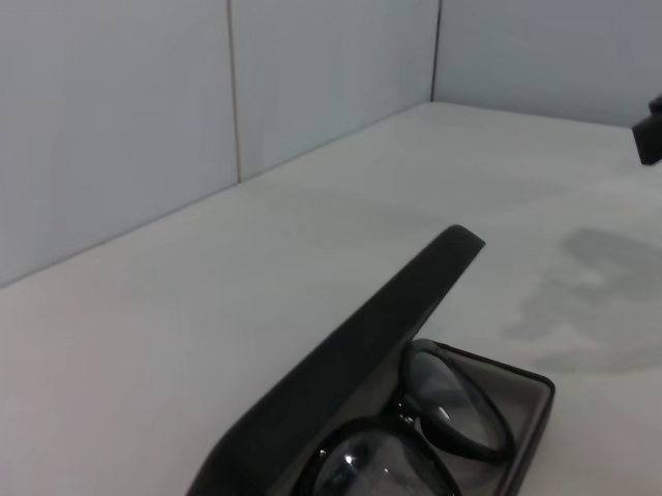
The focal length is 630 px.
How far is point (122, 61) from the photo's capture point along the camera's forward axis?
1.266 feet

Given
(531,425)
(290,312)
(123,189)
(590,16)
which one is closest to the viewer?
(531,425)

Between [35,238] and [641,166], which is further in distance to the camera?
[641,166]

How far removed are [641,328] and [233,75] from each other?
0.324 m

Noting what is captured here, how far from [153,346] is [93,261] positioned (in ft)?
0.343

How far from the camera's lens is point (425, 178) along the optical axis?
54.2 centimetres

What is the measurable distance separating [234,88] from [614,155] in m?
0.369

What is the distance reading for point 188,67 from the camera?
43.5cm

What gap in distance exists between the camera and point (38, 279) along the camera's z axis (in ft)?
1.217

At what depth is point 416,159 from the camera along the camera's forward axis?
0.585 meters

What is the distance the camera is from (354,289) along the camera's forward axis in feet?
1.208

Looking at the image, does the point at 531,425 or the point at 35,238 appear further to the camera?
the point at 35,238

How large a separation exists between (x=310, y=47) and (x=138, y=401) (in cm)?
37.5

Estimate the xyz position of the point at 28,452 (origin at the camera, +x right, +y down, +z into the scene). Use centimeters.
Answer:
(-11.6, 7.9, 25.0)

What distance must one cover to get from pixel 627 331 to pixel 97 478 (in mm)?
267

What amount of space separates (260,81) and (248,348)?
0.266 meters

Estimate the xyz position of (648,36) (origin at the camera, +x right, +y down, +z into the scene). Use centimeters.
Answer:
(34.6, -23.0, 67.9)

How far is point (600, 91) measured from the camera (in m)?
0.720

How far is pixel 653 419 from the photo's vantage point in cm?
27.4

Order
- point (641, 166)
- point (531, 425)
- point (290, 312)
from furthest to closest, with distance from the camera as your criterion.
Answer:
1. point (641, 166)
2. point (290, 312)
3. point (531, 425)

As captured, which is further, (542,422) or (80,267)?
(80,267)

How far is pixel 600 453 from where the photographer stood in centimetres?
25.5

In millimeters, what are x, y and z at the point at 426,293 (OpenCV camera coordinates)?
(37, 15, 226)
